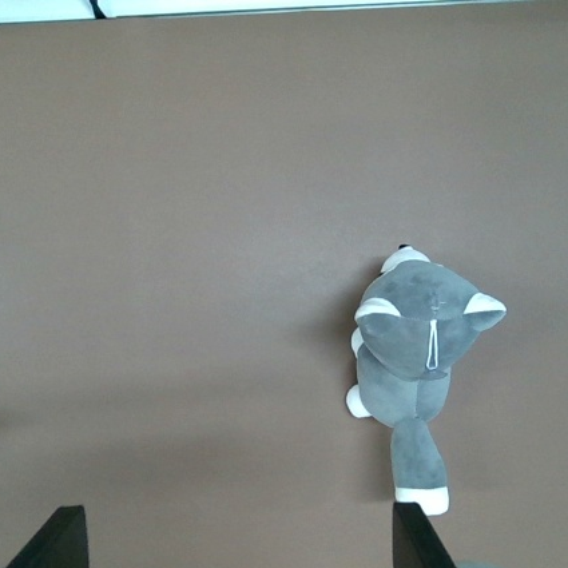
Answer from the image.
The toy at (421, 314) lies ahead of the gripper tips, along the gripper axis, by 30.9 cm.
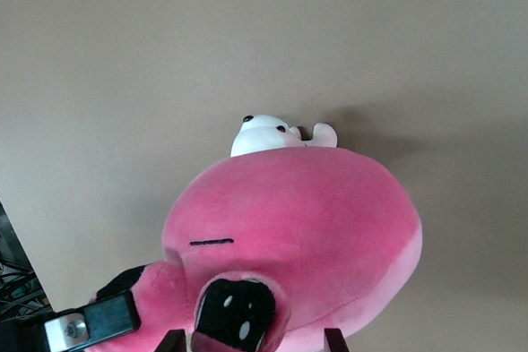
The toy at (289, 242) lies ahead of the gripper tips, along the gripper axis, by 7.1 cm.
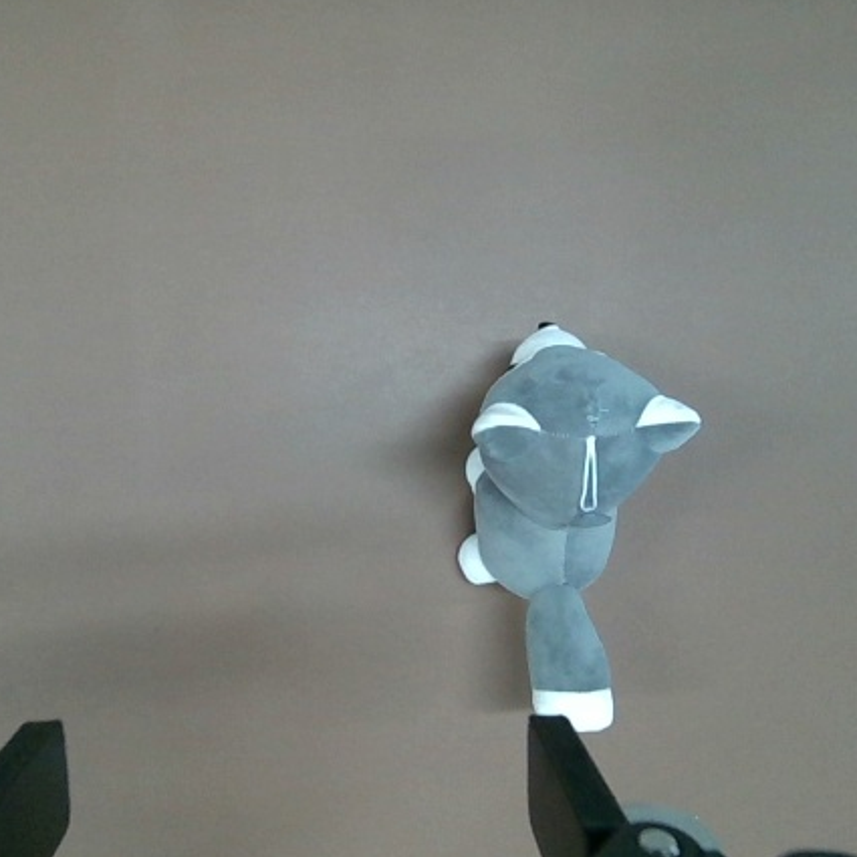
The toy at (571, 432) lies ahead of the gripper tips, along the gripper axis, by 30.8 cm.
